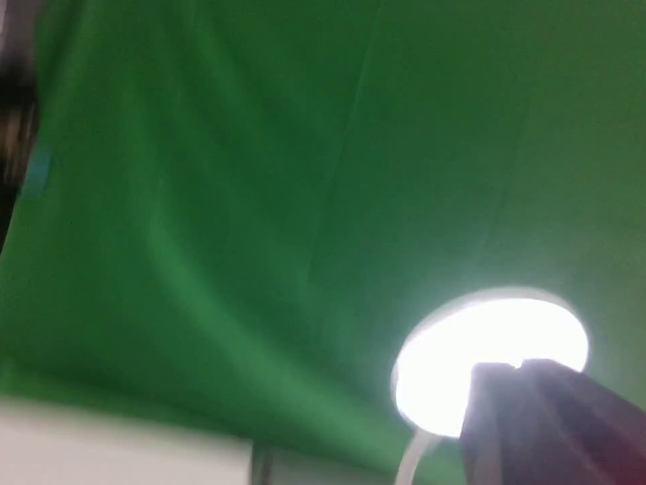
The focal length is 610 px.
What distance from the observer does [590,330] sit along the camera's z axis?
2.218 feet

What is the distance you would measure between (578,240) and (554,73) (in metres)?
0.175

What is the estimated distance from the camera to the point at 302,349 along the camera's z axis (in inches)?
26.43

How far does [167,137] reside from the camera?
2.115ft

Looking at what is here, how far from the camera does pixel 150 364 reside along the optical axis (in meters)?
0.674

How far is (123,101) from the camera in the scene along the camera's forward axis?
0.640 m

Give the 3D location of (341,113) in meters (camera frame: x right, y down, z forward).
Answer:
(0.019, -0.134, 0.633)

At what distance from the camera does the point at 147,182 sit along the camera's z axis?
64.5cm

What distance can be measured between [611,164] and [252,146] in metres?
0.371

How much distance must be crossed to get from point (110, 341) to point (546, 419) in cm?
64.1

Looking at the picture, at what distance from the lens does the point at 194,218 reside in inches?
25.53

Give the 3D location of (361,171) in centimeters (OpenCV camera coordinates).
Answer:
(4.0, -7.5, 64.2)

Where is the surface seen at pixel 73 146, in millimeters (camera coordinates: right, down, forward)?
(-270, -104, 646)

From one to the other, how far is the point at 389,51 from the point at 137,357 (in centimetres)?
42.8

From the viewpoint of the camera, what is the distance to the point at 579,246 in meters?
0.660

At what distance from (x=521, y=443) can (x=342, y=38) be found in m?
0.581

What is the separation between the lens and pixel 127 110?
25.22 inches

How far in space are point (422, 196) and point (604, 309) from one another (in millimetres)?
231
